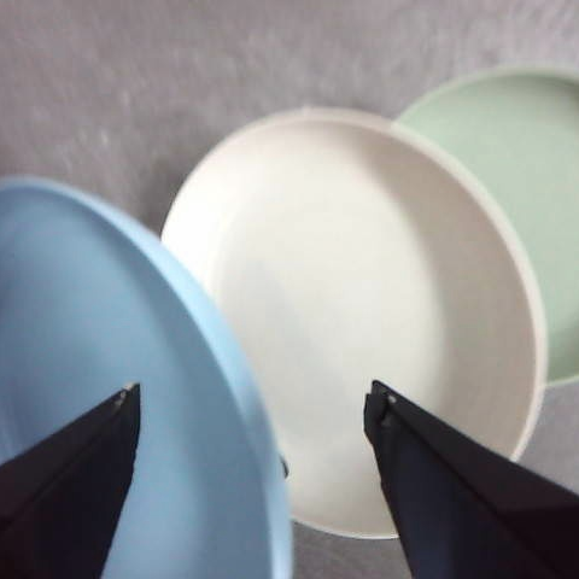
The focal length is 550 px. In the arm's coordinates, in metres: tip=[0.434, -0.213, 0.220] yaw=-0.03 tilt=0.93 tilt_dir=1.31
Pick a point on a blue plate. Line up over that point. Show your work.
Blue plate: at (59, 304)
Where the gripper would land: (231, 427)
Gap right in the picture ≈ -0.055 m
Gap up in the picture ≈ 0.059 m
Picture right, in the arm's axes = (cos(yaw), sin(yaw)) = (cos(-0.03), sin(-0.03)) = (1.000, -0.030)
Picture up, in the arm's axes = (-sin(yaw), cos(yaw)) = (0.030, 1.000)
Move = gap right · picture right + gap up · picture up = -0.055 · (1.000, -0.030) + 0.059 · (0.030, 1.000) = (-0.053, 0.061) m
Target = tip + move = (0.434, -0.213) + (-0.053, 0.061) = (0.381, -0.152) m
Distance to move = √((-0.053)² + 0.061²) = 0.081 m
Lined up before the move (within 0.02 m)? 0.081 ≥ 0.02, so no
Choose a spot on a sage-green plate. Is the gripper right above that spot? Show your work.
Sage-green plate: at (542, 133)
Where the gripper would land: (231, 427)
Gap right in the picture ≈ 0.207 m
Gap up in the picture ≈ 0.216 m
Picture right, in the arm's axes = (cos(yaw), sin(yaw)) = (cos(-0.03), sin(-0.03)) = (1.000, -0.030)
Picture up, in the arm's axes = (-sin(yaw), cos(yaw)) = (0.030, 1.000)
Move = gap right · picture right + gap up · picture up = 0.207 · (1.000, -0.030) + 0.216 · (0.030, 1.000) = (0.213, 0.210) m
Target = tip + move = (0.434, -0.213) + (0.213, 0.210) = (0.647, -0.003) m
Distance to move = √(0.213² + 0.210²) = 0.299 m
Lined up (within 0.02 m)? 0.299 ≥ 0.02, so no
